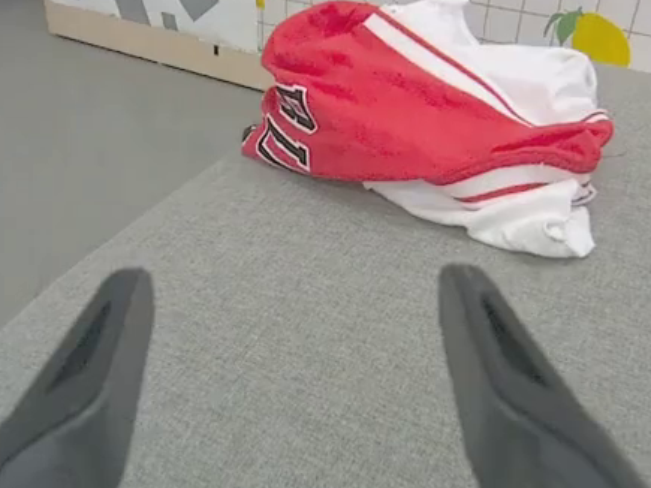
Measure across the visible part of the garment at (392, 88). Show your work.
Real size ≈ 19.1 cm
Endpoints: (267, 42), (598, 164)
Size in the image = √((598 − 267)² + (164 − 42)²) = 353 px
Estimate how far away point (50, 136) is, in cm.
122.9
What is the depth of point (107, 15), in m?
1.468
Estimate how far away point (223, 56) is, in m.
1.362
